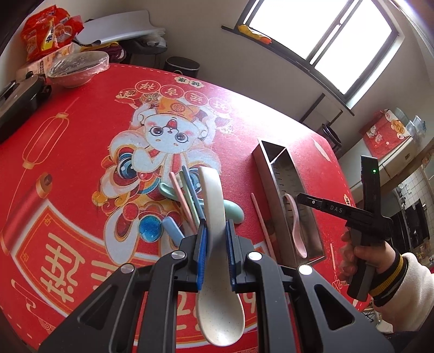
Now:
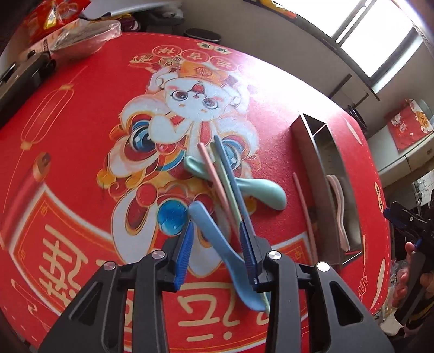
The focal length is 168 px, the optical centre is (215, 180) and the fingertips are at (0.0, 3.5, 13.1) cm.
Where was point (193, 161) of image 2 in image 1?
[166, 187]
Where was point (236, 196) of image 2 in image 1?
[199, 213]
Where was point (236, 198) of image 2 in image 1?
[199, 215]
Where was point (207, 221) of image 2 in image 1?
[177, 232]
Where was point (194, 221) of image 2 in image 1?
[167, 232]
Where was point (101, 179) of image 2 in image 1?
[95, 199]
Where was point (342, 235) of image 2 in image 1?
[299, 243]
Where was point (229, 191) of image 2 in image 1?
[193, 210]
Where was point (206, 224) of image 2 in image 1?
[176, 234]
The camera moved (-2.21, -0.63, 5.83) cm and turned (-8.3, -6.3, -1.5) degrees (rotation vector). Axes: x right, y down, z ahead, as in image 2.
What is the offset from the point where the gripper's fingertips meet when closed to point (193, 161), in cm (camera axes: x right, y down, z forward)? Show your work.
Match in image 1: (166, 187)
Lens distortion: small
With the camera's turn undone = (166, 187) rotated by (8.3, 6.3, 1.5) degrees = (185, 162)
Shift in x = 185 − 193 = -8 px, too small to triangulate
Depth ≈ 18.8 cm
Right of the camera = (x − centre x) × depth ÷ focal length = (193 − 215) × 18.8 ÷ 168 = -2.5 cm
Down from the camera = (y − centre y) × depth ÷ focal length = (161 − 180) × 18.8 ÷ 168 = -2.1 cm
Offset = (right, down, depth) − fingertips = (-2.5, -2.1, 18.8) − (0.0, 3.5, 13.1) = (-2.5, -5.6, 5.7) cm
Between the fingers? no
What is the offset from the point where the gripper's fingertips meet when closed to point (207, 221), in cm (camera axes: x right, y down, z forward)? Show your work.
Match in image 1: (177, 232)
Lens distortion: too large to triangulate
Depth ≈ 16.2 cm
Right of the camera = (x − centre x) × depth ÷ focal length = (207 − 215) × 16.2 ÷ 168 = -0.8 cm
Down from the camera = (y − centre y) × depth ÷ focal length = (221 − 180) × 16.2 ÷ 168 = 4.0 cm
Offset = (right, down, depth) − fingertips = (-0.8, 4.0, 16.2) − (0.0, 3.5, 13.1) = (-0.8, 0.5, 3.1) cm
Between the fingers? no
